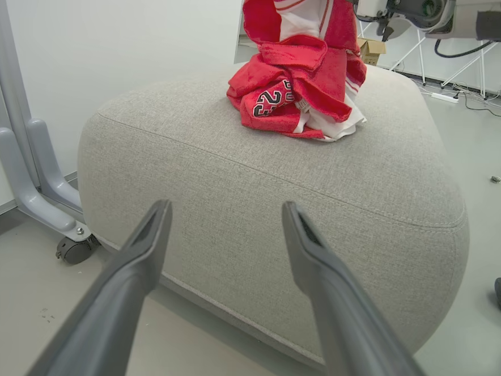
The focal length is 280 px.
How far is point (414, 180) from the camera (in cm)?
30.2
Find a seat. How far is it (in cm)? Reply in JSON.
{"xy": [251, 186], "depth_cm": 31.4}
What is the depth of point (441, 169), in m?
0.333
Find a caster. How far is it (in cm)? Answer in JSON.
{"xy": [73, 248], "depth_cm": 55.5}
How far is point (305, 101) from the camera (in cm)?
32.6
